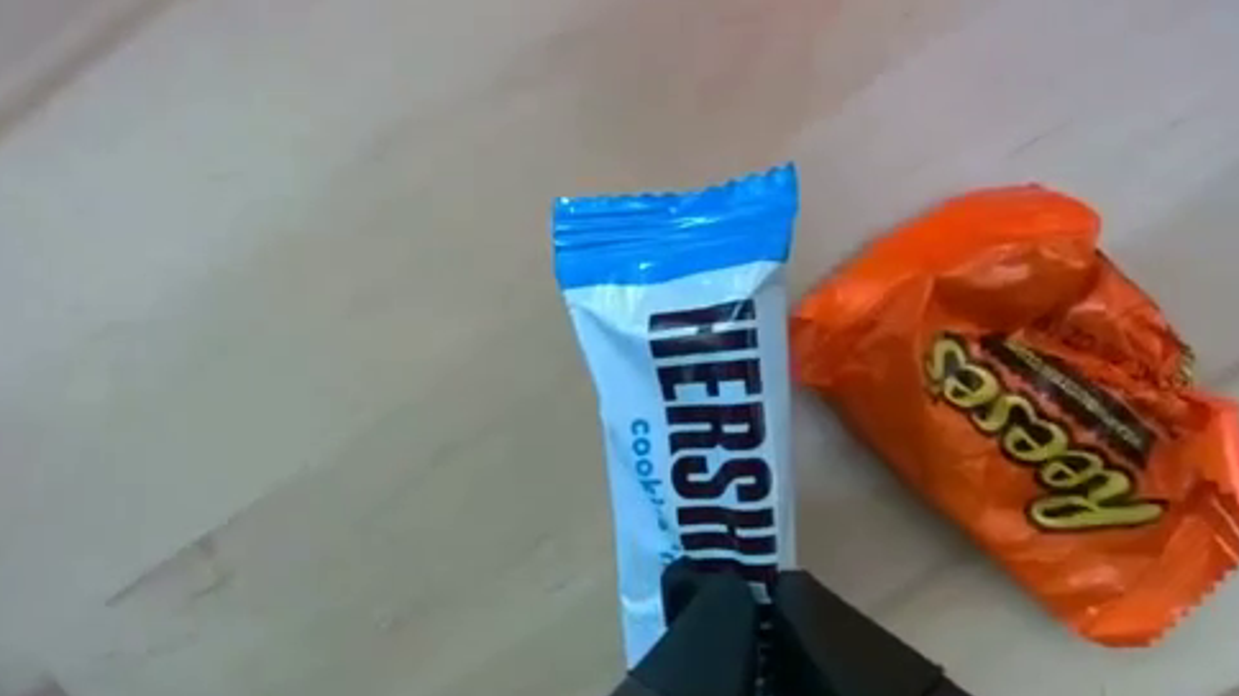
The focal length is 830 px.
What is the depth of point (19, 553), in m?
0.13
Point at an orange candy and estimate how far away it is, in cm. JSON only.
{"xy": [1038, 438], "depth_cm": 12.9}
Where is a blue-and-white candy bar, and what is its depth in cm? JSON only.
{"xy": [692, 466], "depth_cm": 10.4}
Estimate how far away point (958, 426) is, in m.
0.13
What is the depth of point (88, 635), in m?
0.14
